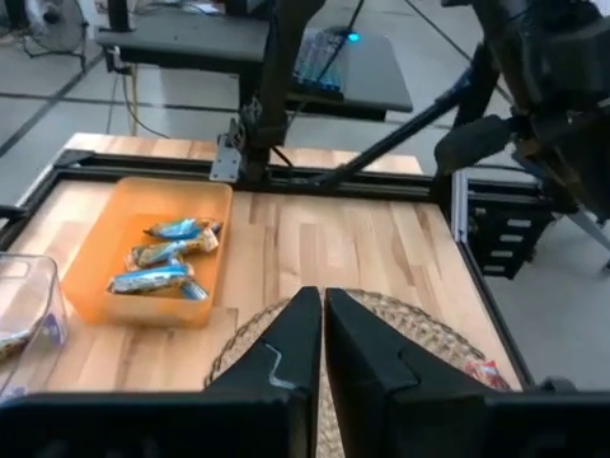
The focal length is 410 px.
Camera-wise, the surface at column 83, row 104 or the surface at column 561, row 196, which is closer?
the surface at column 561, row 196
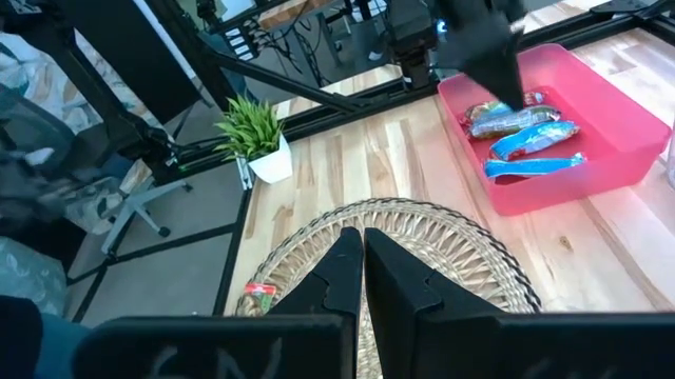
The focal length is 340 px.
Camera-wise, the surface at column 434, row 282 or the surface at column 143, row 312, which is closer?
the surface at column 434, row 282
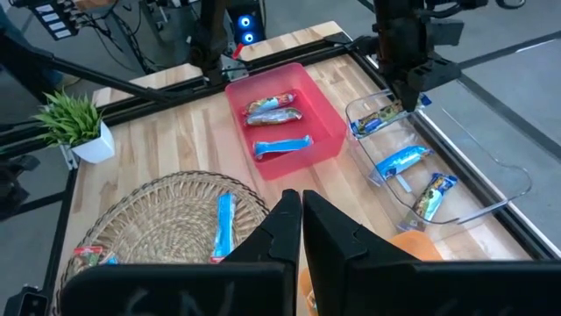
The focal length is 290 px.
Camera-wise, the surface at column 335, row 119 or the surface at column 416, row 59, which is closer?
the surface at column 416, row 59
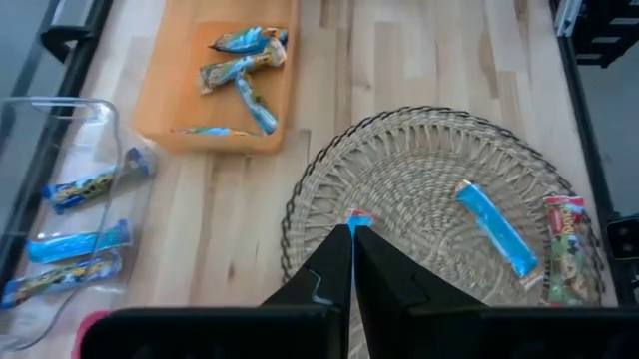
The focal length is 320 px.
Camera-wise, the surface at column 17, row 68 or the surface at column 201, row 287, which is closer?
the surface at column 201, row 287
